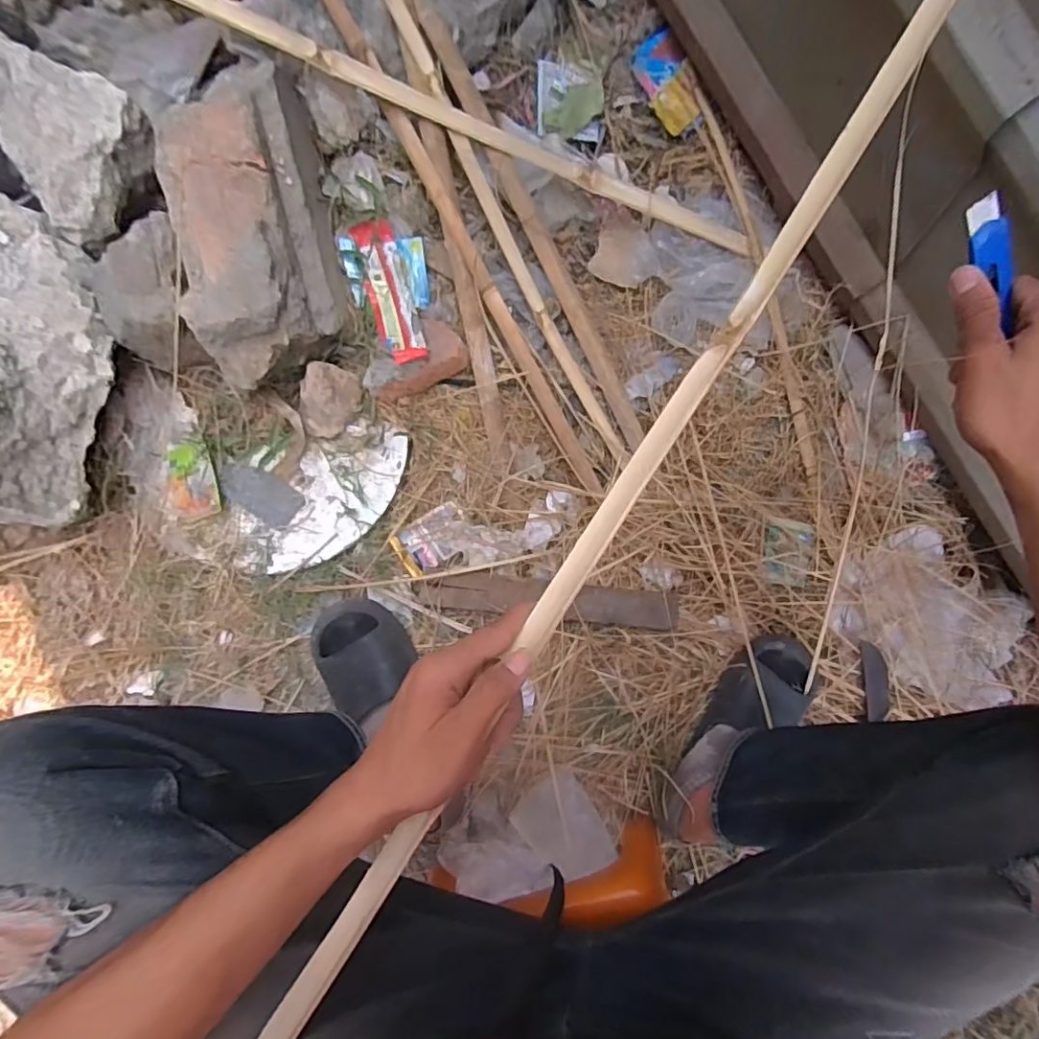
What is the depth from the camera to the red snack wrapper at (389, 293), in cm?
76.0
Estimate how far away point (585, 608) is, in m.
0.771
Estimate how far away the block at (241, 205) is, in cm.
67.8
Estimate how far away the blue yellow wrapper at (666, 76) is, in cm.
83.3
